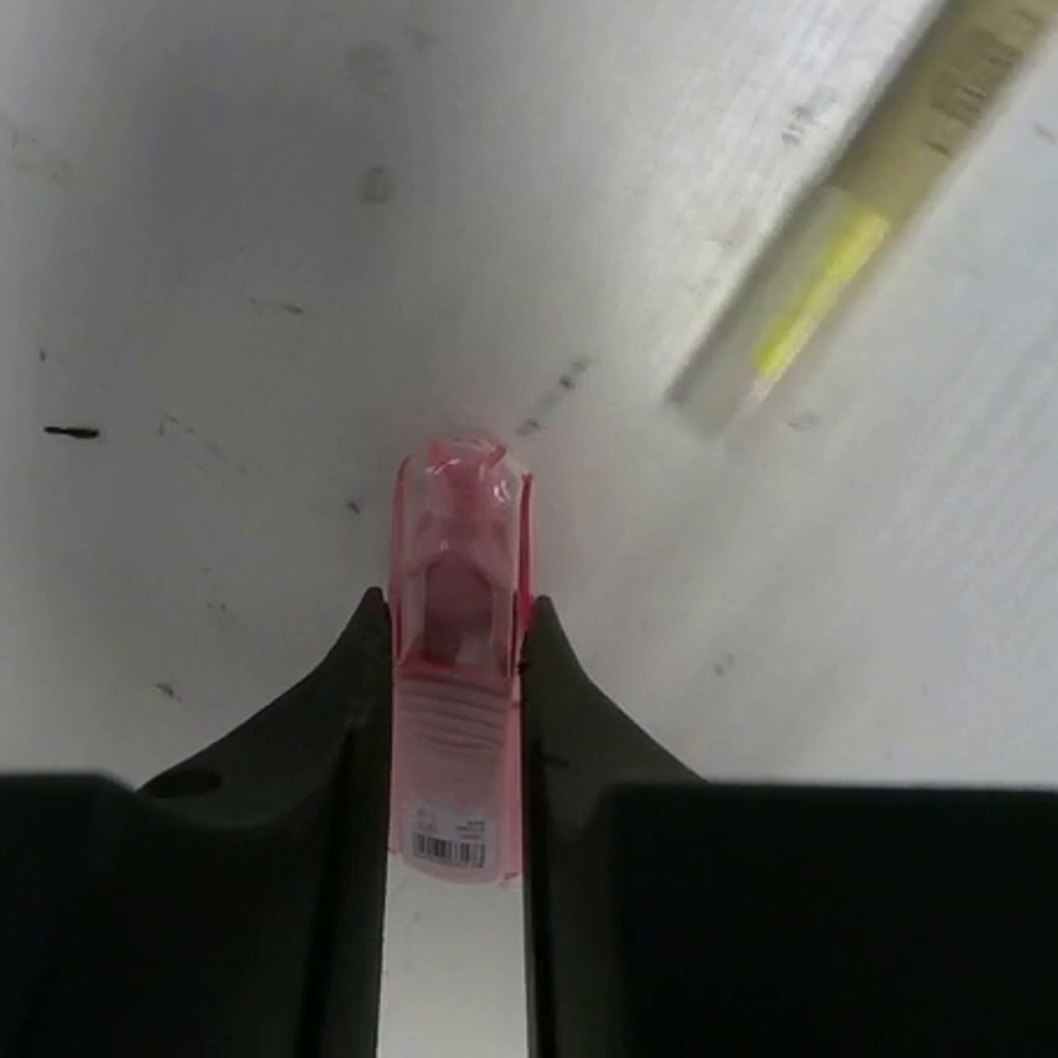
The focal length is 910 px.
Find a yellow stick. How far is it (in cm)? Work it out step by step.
Pixel: (875, 177)
Opposite edges: (844, 142), (927, 201)
Span in the image = √((927 - 844)² + (201 - 142)²) = 102 px
True span ≈ 1.4 cm
Depth = focal length · true span / span in the image = 910 · 1.4 / 102 = 12.5 cm
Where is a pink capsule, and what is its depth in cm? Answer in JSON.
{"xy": [460, 713], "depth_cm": 13.5}
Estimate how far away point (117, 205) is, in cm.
13.1
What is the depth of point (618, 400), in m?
0.140
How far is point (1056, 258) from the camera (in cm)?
12.7
